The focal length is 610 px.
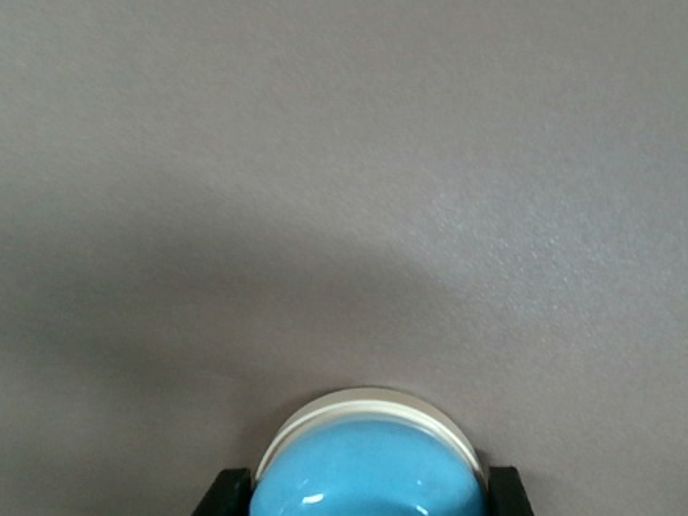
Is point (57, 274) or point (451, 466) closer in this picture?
point (451, 466)

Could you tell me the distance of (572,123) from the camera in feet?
0.50

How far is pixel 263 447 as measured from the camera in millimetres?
154

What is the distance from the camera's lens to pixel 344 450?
13.0cm

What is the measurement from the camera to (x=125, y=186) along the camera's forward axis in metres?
0.16

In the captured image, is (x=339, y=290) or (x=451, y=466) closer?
(x=451, y=466)

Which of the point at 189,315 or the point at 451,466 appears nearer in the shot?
the point at 451,466

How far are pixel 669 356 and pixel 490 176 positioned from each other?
0.07 m

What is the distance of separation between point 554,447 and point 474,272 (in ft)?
0.16

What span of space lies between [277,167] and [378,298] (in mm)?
41

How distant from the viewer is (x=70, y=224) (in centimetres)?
15.7

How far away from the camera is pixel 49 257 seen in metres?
0.16

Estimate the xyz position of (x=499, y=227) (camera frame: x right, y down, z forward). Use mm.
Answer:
(40, -8, 152)

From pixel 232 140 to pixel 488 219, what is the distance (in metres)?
0.07

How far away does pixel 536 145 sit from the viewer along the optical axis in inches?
5.98

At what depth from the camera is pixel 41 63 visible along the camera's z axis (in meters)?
0.16

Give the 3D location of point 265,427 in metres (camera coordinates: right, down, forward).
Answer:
(-0.019, 0.042, 0.154)

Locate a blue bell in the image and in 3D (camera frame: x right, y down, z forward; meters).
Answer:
[373,488], at (0.006, 0.048, 0.125)
